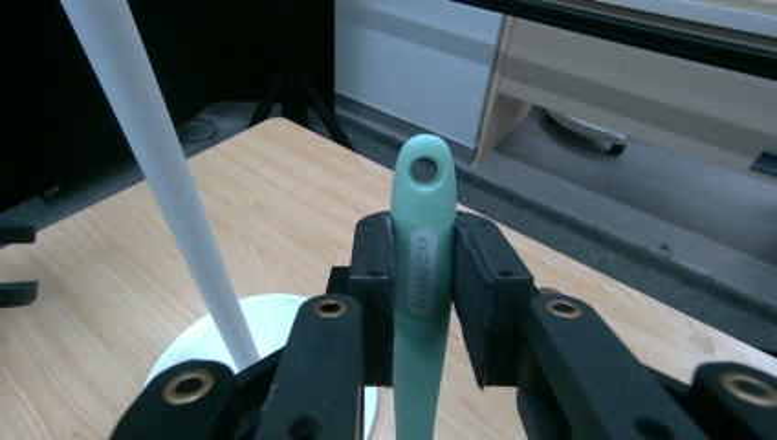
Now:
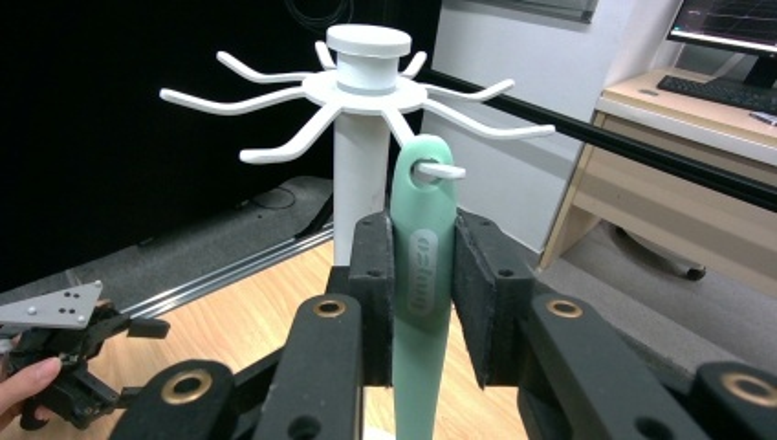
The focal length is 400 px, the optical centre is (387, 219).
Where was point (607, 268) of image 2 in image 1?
[538, 155]
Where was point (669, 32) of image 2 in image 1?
out of view
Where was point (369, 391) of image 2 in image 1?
[282, 265]
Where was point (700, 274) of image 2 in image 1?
[621, 148]
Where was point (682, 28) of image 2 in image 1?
out of view
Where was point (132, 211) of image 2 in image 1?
[20, 158]
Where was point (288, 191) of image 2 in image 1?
[208, 122]
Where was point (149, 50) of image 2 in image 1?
out of view
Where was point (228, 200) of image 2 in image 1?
hidden
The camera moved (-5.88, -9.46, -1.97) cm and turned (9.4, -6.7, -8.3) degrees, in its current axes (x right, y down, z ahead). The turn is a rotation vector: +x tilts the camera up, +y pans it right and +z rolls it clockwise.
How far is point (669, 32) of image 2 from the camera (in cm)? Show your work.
Match in image 1: out of view, so can't triangulate
Depth by eye ≈ 130.6 cm
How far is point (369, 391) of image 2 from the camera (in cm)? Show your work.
Match in image 1: (282, 265)
Lens distortion: small
With the camera's turn undone = (282, 265) rotated by (-9.4, 6.7, 8.3) degrees = (318, 319)
Shift in y = 319 - 391 = -72 px
Pixels from centre = 319 - 219 = 100 px
Depth = (focal length × move down - pixels from centre × move ahead) / shift = (400 × (-9.46) - 100 × (-1.97)) / (-72) = (-3784 - (-197)) / (-72) = -3587 / (-72) = 49.8 cm
